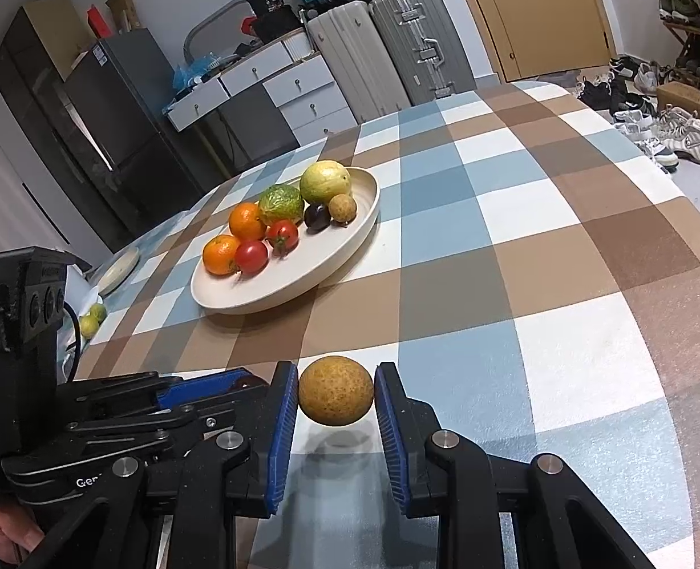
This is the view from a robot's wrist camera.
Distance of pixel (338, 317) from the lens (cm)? Approx. 23.1 cm.
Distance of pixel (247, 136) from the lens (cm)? Approx. 218.7 cm.
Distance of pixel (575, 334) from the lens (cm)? Approx. 14.6 cm.
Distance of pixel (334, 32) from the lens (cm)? Approx. 135.2 cm.
